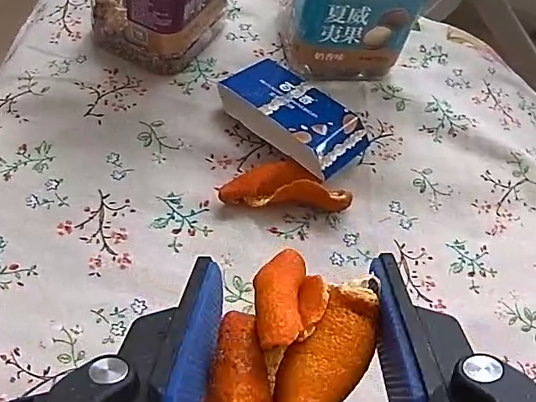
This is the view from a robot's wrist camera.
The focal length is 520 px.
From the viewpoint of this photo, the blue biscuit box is 36.0cm away.
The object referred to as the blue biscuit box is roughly 11.1cm long.
